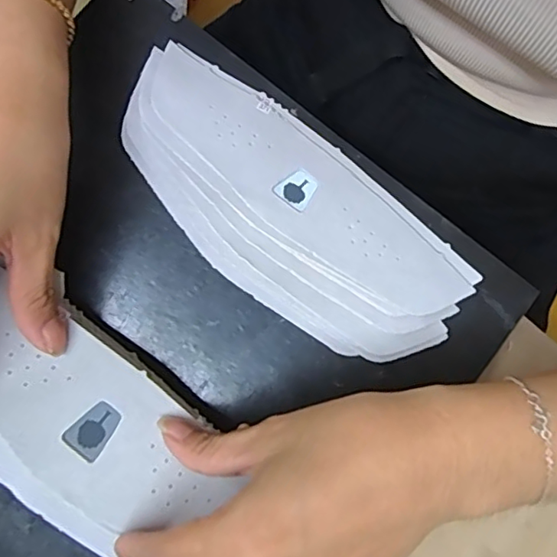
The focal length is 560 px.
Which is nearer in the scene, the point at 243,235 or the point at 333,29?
the point at 243,235

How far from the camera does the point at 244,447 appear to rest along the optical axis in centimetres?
24.3

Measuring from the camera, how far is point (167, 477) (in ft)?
0.877

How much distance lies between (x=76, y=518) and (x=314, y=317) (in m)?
0.137

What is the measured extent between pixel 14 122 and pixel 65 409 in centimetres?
12.8

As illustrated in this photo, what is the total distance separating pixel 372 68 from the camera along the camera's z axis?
0.363 meters

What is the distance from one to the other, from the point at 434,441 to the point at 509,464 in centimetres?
3.1

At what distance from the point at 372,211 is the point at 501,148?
0.152 metres

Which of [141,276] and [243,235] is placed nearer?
[243,235]

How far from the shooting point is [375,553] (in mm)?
213

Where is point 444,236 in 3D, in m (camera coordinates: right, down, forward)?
(0.092, -0.024, 0.300)

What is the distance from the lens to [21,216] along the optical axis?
23.5 cm

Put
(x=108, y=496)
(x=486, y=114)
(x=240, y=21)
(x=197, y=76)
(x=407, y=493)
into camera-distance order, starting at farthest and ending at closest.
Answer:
(x=240, y=21) → (x=486, y=114) → (x=197, y=76) → (x=108, y=496) → (x=407, y=493)

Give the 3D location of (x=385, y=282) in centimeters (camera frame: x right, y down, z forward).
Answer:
(5.3, 0.1, 27.2)

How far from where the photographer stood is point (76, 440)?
26.4 centimetres

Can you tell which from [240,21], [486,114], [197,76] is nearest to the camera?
[197,76]

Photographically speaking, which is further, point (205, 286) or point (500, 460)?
point (205, 286)

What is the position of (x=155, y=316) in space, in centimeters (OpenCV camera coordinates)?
(-6.4, 1.8, 30.1)

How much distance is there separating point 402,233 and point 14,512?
23.6 centimetres

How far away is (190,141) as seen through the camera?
26.6cm

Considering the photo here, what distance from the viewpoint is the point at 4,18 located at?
231mm

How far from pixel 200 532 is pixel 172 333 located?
109 mm

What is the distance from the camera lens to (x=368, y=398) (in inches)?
9.08
